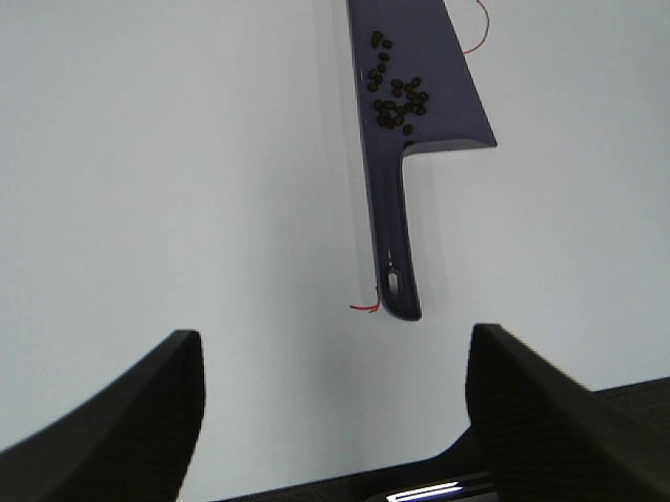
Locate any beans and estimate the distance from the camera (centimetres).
(398, 94), 44.3 cm
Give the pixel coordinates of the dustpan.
(393, 225)
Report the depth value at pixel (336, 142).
About 43.7 cm
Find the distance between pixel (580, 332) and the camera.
About 41.0 cm
